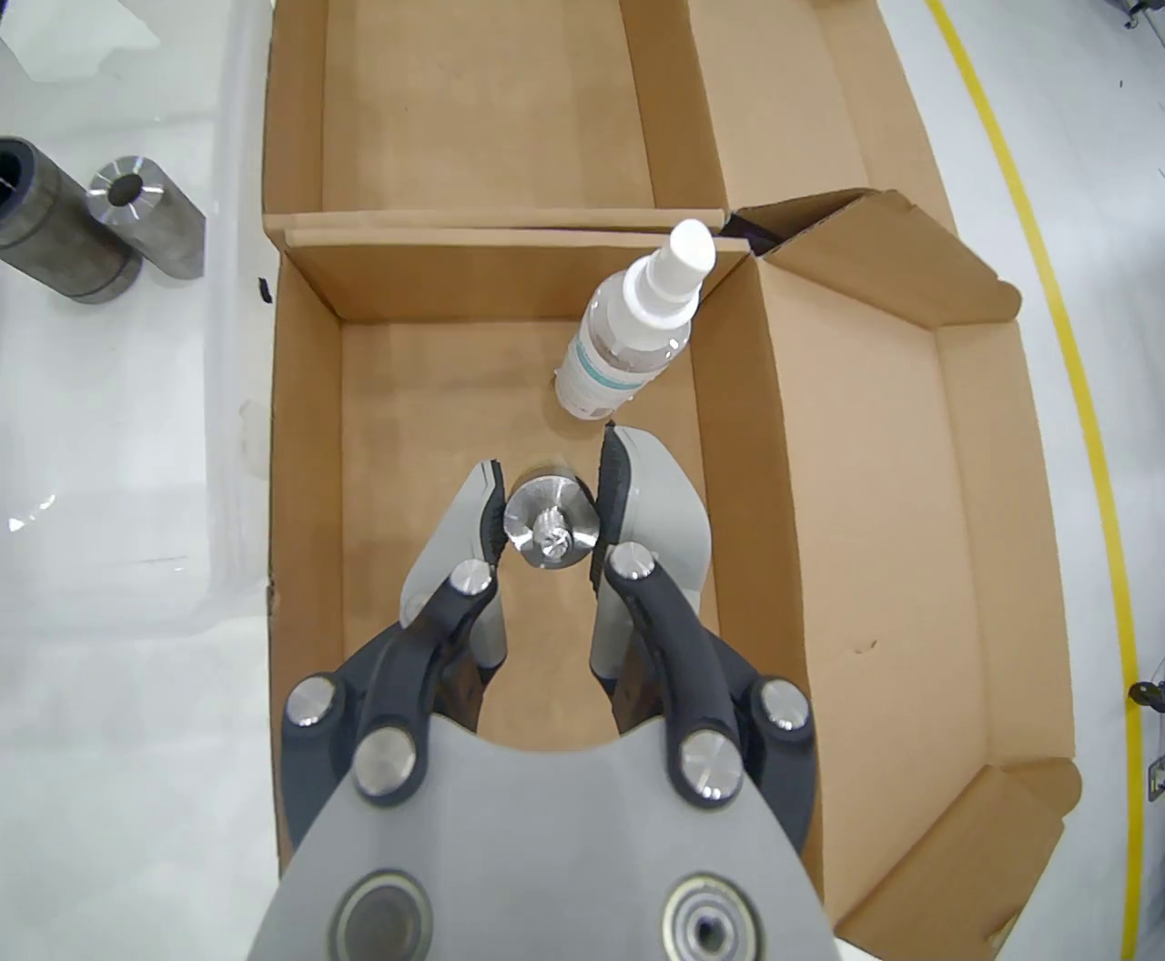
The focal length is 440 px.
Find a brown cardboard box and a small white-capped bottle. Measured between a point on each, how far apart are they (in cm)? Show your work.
Brown cardboard box: pixel (847, 411), depth ≈ 22.4 cm
Small white-capped bottle: pixel (637, 321), depth ≈ 14.2 cm
Difference in the image plane ≈ 12.6 cm
Depth difference = 22.4 - 14.2 = 8.2 cm
Total distance = √(difference in the image plane² + depth difference²) = √(12.6² + 8.2²) = 15.0 cm
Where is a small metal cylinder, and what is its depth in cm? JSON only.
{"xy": [131, 195], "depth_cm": 19.0}
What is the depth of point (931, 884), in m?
0.19
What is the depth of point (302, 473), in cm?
18.6
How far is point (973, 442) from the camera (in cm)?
29.5
